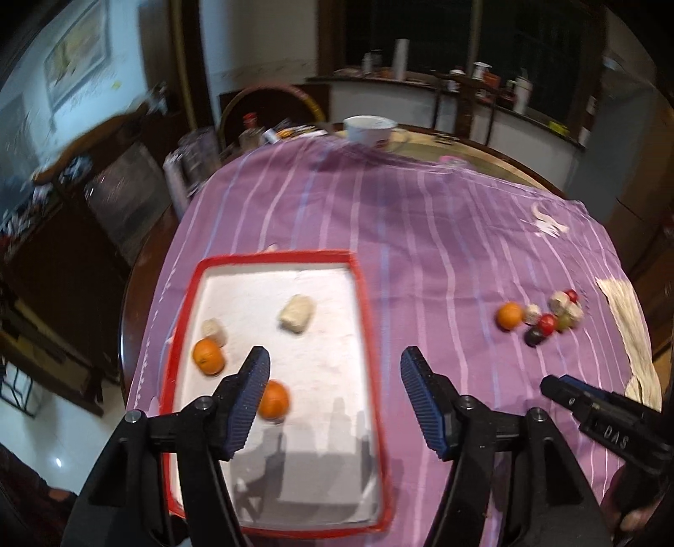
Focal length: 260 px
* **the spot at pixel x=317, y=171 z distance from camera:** 46 cm
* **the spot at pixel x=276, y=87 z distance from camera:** 127 cm
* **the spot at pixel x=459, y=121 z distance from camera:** 115 cm
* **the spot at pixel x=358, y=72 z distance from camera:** 115 cm
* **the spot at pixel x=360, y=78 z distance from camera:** 116 cm
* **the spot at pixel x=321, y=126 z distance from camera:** 69 cm
